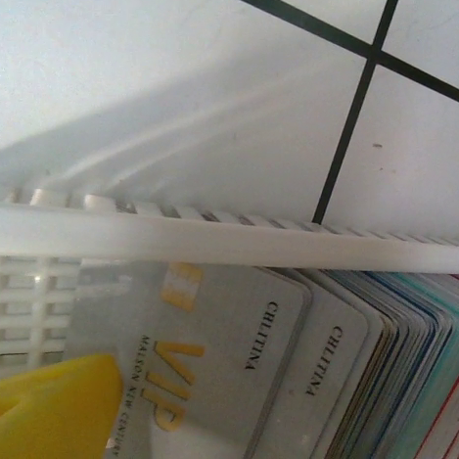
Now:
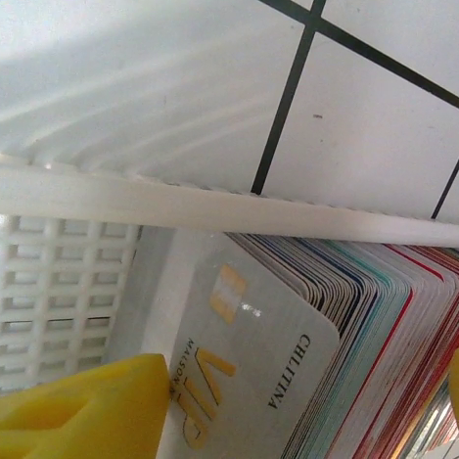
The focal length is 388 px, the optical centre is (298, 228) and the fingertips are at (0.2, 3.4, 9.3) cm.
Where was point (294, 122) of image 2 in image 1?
[354, 152]
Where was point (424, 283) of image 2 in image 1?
out of view
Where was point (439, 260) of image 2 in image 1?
out of view
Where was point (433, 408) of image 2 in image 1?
out of view
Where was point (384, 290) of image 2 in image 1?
out of view
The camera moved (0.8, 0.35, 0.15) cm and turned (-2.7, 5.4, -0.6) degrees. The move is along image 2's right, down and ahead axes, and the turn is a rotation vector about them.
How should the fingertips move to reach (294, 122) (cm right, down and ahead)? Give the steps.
In image 1: (354, 152)
Lens distortion: small
Corrected for the turn = (354, 152) rotated by (2.7, -5.4, 0.6) degrees = (318, 134)
Disparity in x = 318 − 294 = 24 px
Pixels from centre = 318 − 298 = 20 px
Depth = (focal length × move right − pixels from centre × move ahead) ÷ disparity = (388 × 0.8 − 20 × 0.15) ÷ 24 = (310.4 − 3) ÷ 24 = 307.4 ÷ 24 = 12.8 cm
Right of the camera = (x − centre x) × depth ÷ focal length = (294 − 298) × 12.8 ÷ 388 = -0.1 cm
Down from the camera = (y − centre y) × depth ÷ focal length = (122 − 228) × 12.8 ÷ 388 = -3.5 cm
From the fingertips = (right, down, depth) − fingertips = (-0.1, -3.5, 12.8) − (0.2, 3.4, 9.3) = (-0.3, -6.9, 3.5) cm
Would closing now pinch that exact spot? no
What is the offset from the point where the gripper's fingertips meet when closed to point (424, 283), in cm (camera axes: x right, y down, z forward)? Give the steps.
In image 1: out of view, so can't triangulate
Estimated depth ≈ 9.9 cm
Right of the camera = (x − centre x) × depth ÷ focal length = (424 − 298) × 9.9 ÷ 388 = 3.2 cm
Down from the camera = (y − centre y) × depth ÷ focal length = (283 − 228) × 9.9 ÷ 388 = 1.4 cm
From the fingertips = (right, down, depth) − fingertips = (3.2, 1.4, 9.9) − (0.2, 3.4, 9.3) = (3.0, -2.0, 0.6) cm
Would closing now pinch that exact spot? maybe
